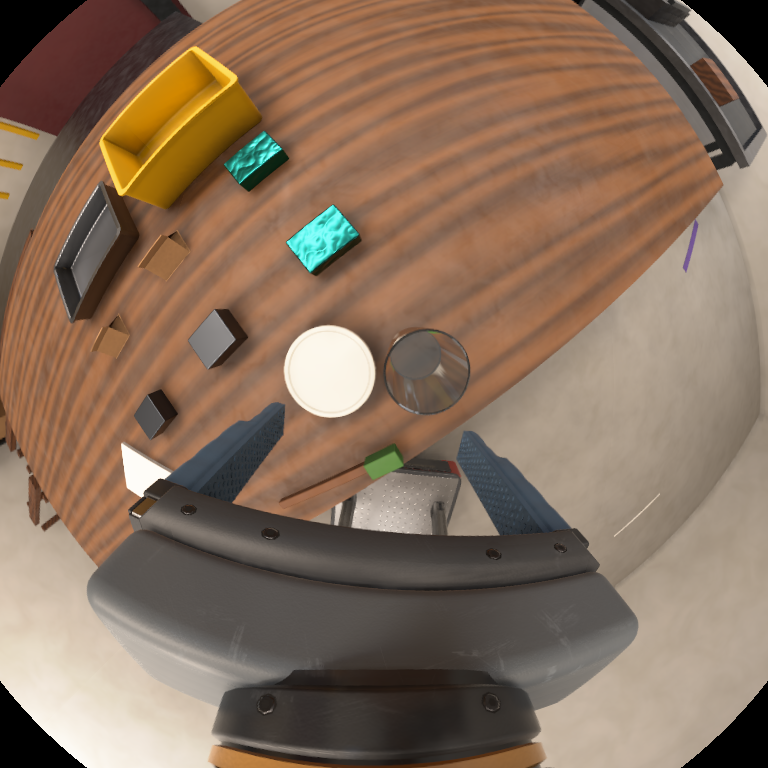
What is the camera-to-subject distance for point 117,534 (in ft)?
1.51

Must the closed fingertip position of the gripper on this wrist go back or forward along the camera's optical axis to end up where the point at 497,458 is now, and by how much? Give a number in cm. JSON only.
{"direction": "back", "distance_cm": 4.5}

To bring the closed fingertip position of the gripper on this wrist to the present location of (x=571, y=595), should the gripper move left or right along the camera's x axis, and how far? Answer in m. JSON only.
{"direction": "right", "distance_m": 0.053}

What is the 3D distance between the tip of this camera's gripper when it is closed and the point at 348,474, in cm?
18.9

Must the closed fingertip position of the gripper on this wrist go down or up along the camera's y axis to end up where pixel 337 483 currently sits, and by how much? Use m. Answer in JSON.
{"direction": "down", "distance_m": 0.098}

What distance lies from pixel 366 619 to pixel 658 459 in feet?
7.71

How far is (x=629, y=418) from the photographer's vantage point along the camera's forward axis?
1275 millimetres

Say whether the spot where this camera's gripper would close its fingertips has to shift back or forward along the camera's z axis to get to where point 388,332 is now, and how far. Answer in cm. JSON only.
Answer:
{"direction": "forward", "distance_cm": 13.5}

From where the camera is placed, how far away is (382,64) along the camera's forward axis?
244 mm

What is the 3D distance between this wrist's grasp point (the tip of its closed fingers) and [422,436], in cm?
17.7

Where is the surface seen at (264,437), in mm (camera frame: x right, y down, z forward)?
(-69, 31, 159)

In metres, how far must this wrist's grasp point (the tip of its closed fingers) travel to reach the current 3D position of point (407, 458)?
0.19

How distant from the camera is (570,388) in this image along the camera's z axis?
1244mm

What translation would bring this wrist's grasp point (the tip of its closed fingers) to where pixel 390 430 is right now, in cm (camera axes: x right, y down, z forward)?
(1.6, 2.4, 16.3)

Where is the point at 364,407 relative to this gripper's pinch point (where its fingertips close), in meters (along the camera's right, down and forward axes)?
(-0.017, -0.006, 0.157)

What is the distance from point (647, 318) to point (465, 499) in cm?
145.1

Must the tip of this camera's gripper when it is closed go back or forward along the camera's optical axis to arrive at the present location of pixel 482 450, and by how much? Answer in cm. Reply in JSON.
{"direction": "back", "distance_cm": 3.3}

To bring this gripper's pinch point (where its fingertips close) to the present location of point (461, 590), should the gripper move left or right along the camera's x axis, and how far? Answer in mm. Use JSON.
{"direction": "right", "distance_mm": 25}

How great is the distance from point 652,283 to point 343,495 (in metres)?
1.88

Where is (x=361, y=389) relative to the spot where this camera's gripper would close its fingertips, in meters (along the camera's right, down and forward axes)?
(-0.017, -0.029, 0.118)
